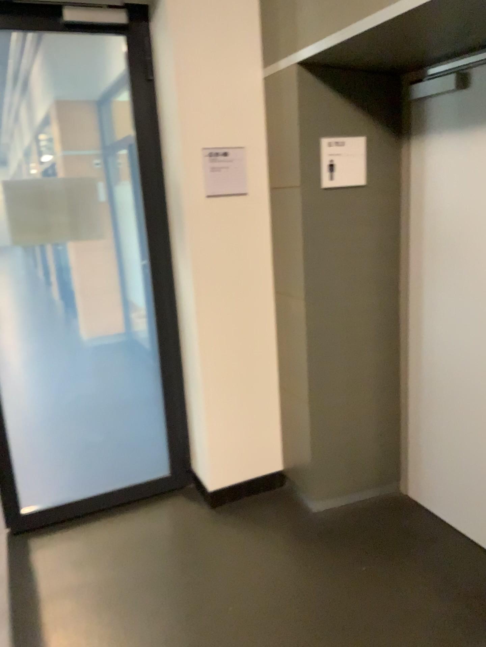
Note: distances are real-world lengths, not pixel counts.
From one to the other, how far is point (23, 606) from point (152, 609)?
1.76 feet

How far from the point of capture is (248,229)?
2.65 meters

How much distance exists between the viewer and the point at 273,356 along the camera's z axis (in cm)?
283

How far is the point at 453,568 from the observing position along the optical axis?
2250 millimetres

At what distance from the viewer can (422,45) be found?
198 cm

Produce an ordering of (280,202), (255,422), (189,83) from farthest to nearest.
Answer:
(255,422)
(280,202)
(189,83)

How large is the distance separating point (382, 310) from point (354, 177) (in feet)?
2.14

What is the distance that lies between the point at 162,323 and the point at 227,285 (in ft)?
1.46

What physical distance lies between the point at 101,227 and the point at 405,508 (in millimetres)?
2049

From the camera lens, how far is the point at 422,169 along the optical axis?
2.39m

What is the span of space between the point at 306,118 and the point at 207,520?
1.96 metres

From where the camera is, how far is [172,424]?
9.68 ft

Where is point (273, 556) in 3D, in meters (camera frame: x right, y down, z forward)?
(0.14, 1.06, 2.41)

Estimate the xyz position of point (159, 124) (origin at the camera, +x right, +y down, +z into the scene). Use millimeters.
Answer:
(-401, -938, 2645)

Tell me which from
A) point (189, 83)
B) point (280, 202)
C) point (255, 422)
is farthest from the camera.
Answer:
point (255, 422)

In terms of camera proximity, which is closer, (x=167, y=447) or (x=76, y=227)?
(x=76, y=227)

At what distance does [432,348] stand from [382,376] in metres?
0.31

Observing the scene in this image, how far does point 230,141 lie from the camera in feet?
8.30

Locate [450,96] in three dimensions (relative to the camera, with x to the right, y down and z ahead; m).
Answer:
(0.83, -0.88, 2.17)

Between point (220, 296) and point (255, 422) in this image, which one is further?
point (255, 422)

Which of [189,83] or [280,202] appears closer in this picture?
[189,83]

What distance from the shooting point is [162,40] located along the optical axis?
2525 mm

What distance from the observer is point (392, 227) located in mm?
2553
